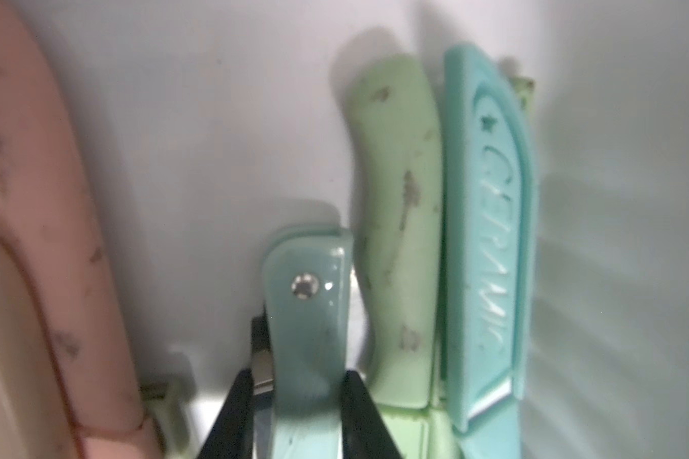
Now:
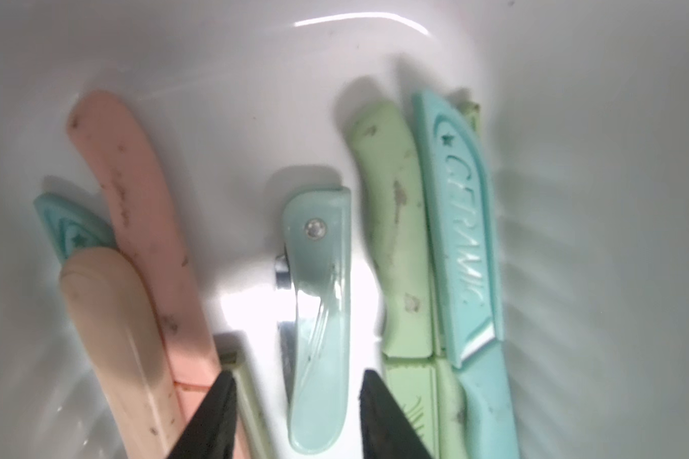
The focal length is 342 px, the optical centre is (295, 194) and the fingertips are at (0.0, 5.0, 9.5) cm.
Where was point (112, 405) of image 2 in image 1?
out of view
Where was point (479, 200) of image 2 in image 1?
[517, 213]
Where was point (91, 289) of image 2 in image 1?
out of view
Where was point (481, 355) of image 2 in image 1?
[493, 416]
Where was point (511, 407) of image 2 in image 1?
out of view
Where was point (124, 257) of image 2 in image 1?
out of view
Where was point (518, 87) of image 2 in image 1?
[591, 59]
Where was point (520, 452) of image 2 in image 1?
out of view
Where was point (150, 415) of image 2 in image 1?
out of view
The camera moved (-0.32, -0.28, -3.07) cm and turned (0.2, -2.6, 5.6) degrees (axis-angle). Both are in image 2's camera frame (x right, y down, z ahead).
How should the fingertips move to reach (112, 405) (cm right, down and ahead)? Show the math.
In image 1: out of view, so can't triangulate
Estimated depth ≈ 10.5 cm
Right of the camera ≈ -5.6 cm
Down from the camera ≈ 6.1 cm
Offset = (right, down, depth) − fingertips = (-5.6, 6.1, 10.5) − (0.0, 5.0, 9.5) = (-5.6, 1.1, 1.0) cm
Would the fingertips close on that exact spot? no
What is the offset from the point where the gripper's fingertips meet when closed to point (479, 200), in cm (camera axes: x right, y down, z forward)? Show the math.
In image 1: (517, 213)
Lens distortion: small
With the camera's turn undone = (517, 213) rotated by (-0.2, 2.6, -5.6) degrees = (541, 192)
Disparity in x = 541 − 479 = 62 px
Pixels from centre = 541 − 295 = 246 px
Depth = (focal length × move right − pixels from centre × move ahead) ÷ disparity = (342 × (-0.32) − 246 × (-3.07)) ÷ 62 = (-109.44 − (-755.22)) ÷ 62 = 645.78 ÷ 62 = 10.4 cm
Right of the camera = (x − centre x) × depth ÷ focal length = (479 − 295) × 10.4 ÷ 342 = 5.6 cm
Down from the camera = (y − centre y) × depth ÷ focal length = (200 − 194) × 10.4 ÷ 342 = 0.2 cm
Offset = (right, down, depth) − fingertips = (5.6, 0.2, 10.4) − (0.0, 5.0, 9.5) = (5.6, -4.8, 0.9) cm
Would the fingertips close on that exact spot? no
